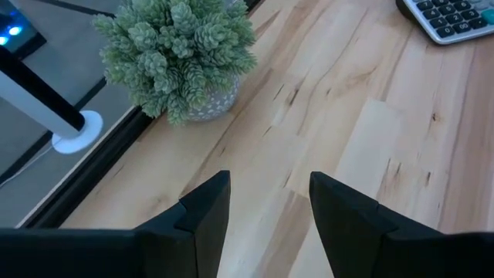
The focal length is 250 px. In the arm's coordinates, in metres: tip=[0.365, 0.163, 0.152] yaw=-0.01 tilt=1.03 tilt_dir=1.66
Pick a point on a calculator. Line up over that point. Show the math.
Calculator: pixel (455, 20)
Going straight down, the gripper lands at: (287, 262)
Gap right in the image ≈ 0.252 m
Gap up in the image ≈ 0.283 m
Image right, in the arm's axes = (cos(yaw), sin(yaw)) = (cos(-0.01), sin(-0.01)) = (1.000, -0.010)
Image up, in the arm's axes = (-sin(yaw), cos(yaw)) = (0.010, 1.000)
Move = gap right × image right + gap up × image up = 0.252 × (1.000, -0.010) + 0.283 × (0.010, 1.000) = (0.255, 0.280) m
Target = tip + move = (0.365, 0.163) + (0.255, 0.280) = (0.620, 0.443) m
Length of the move = √(0.255² + 0.280²) = 0.379 m
Lined up to begin with (within 0.02 m)? 0.379 ≥ 0.02, so no
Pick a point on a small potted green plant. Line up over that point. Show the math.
Small potted green plant: pixel (197, 43)
Going straight down, the gripper lands at: (287, 262)
Gap right in the image ≈ -0.057 m
Gap up in the image ≈ 0.146 m
Image right, in the arm's axes = (cos(yaw), sin(yaw)) = (cos(-0.01), sin(-0.01)) = (1.000, -0.010)
Image up, in the arm's axes = (-sin(yaw), cos(yaw)) = (0.010, 1.000)
Move = gap right × image right + gap up × image up = -0.057 × (1.000, -0.010) + 0.146 × (0.010, 1.000) = (-0.056, 0.147) m
Target = tip + move = (0.365, 0.163) + (-0.056, 0.147) = (0.309, 0.310) m
Length of the move = √((-0.056)² + 0.147²) = 0.157 m
Lined up to begin with (within 0.02 m)? 0.157 ≥ 0.02, so no
